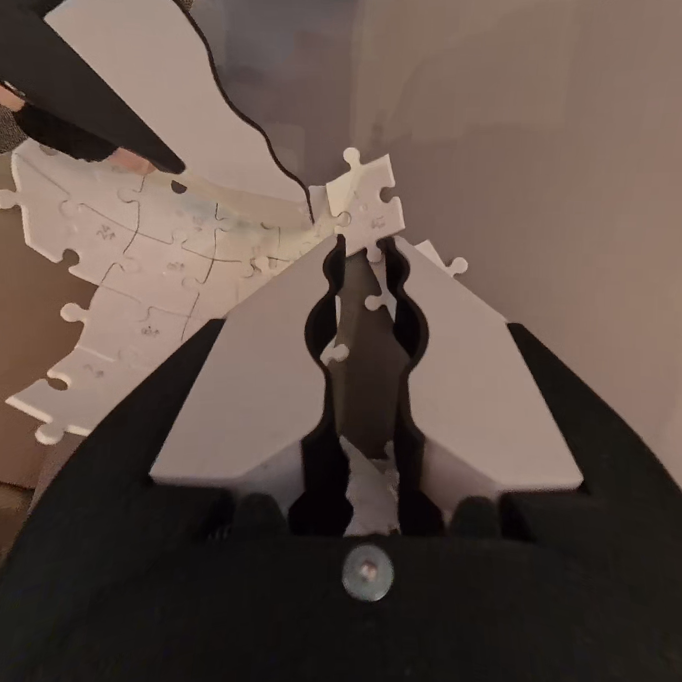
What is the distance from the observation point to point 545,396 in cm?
7.7

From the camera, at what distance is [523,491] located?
0.065 m

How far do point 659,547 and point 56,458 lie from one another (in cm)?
21.9

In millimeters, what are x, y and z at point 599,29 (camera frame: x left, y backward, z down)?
(-91, -128, -110)

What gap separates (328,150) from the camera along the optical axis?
0.523 ft

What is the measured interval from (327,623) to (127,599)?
2.2cm

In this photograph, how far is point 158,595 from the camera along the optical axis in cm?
5.3

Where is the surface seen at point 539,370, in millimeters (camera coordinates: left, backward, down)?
(-39, -82, 5)

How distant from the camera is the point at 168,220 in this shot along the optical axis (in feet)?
0.485

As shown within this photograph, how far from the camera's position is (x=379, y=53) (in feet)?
0.500

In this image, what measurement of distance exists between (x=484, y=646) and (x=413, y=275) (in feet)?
0.254

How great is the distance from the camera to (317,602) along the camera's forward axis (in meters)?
0.052

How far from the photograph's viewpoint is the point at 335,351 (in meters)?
0.159

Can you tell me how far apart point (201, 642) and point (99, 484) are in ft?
0.098

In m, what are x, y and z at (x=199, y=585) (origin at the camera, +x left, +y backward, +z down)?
(0.016, -0.054, 0.027)

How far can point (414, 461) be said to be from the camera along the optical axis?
0.251 ft
